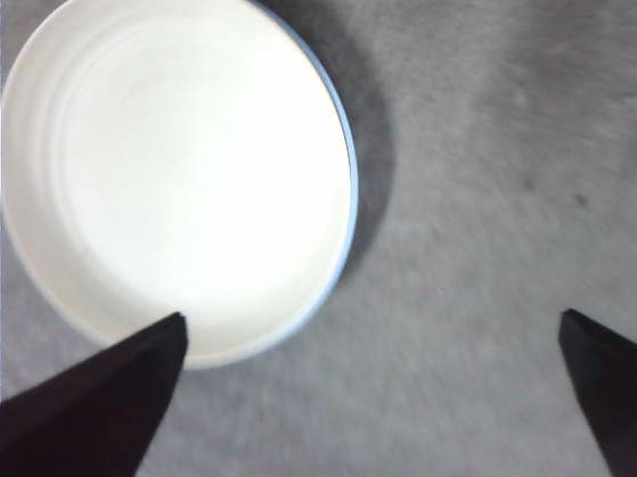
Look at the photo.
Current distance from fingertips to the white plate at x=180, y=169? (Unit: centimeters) I'd put it at 20.7 centimeters.
